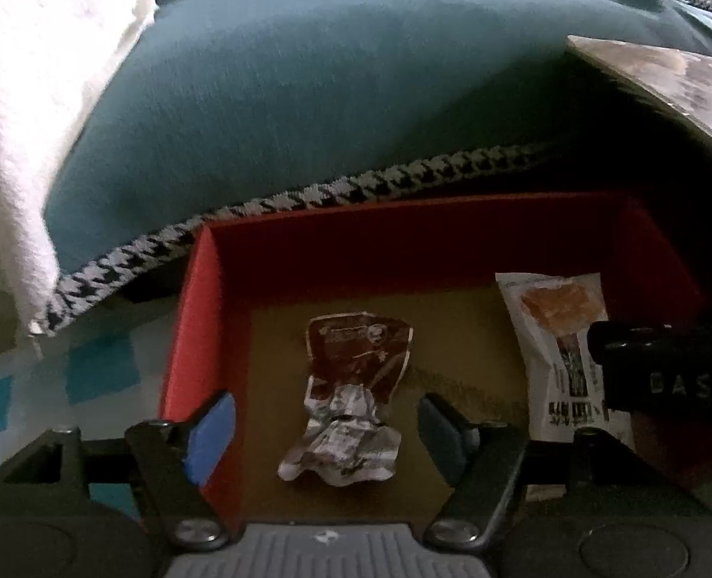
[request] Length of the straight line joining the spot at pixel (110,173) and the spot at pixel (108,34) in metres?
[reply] 0.166 m
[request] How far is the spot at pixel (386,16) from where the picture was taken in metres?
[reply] 0.248 m
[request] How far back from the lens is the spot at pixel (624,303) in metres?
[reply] 0.257 m
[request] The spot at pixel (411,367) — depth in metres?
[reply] 0.250 m
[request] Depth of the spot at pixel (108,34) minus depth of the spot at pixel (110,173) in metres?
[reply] 0.059 m
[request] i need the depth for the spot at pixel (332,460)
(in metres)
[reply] 0.196 m
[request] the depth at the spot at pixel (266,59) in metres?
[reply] 0.224 m
